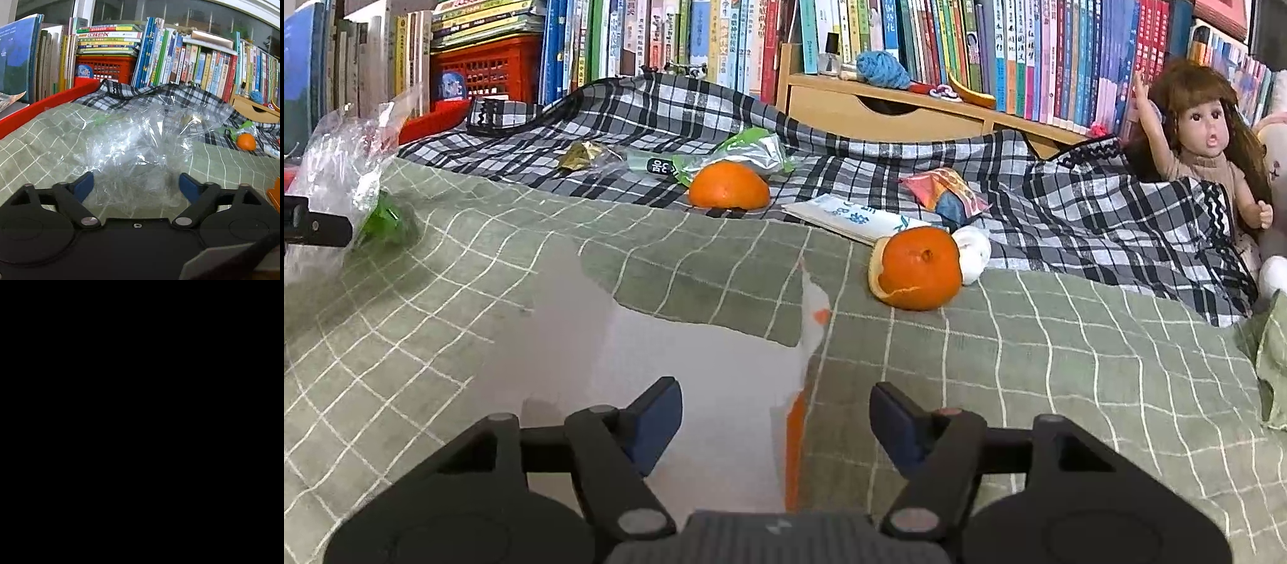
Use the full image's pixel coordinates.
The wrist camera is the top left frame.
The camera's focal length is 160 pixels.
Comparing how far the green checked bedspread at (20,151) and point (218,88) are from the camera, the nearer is the green checked bedspread at (20,151).
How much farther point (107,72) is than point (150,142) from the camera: 36.6 cm.
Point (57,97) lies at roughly 33.8 cm from the camera.
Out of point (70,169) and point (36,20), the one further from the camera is point (36,20).
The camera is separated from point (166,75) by 53.5 cm.
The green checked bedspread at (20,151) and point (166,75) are 50.2 cm apart.
